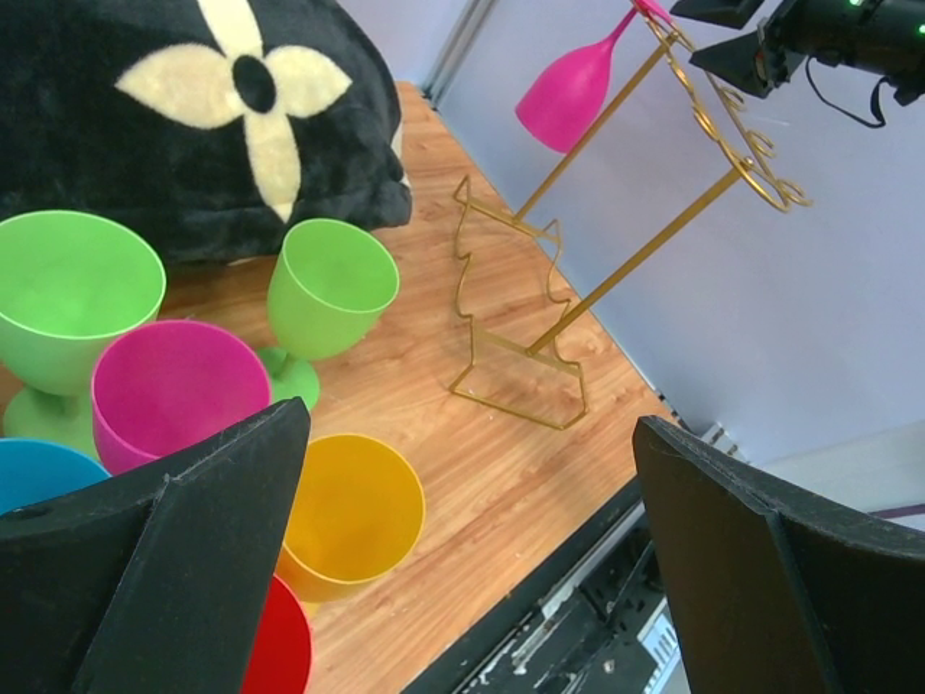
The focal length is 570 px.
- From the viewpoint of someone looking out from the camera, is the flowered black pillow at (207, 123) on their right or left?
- left
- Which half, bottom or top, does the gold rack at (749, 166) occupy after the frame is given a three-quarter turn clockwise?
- top
